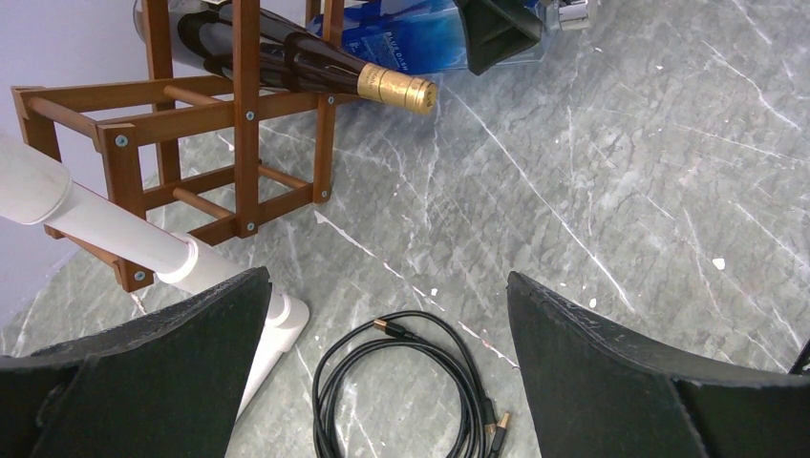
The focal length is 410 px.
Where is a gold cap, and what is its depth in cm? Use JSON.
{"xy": [386, 86], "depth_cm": 34.9}
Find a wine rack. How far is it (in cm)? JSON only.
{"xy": [49, 105], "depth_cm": 30.0}
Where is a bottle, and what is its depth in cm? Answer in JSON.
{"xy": [305, 66], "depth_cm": 36.8}
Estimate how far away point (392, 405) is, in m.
0.371
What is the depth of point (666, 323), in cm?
33.5
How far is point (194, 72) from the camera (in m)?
0.420
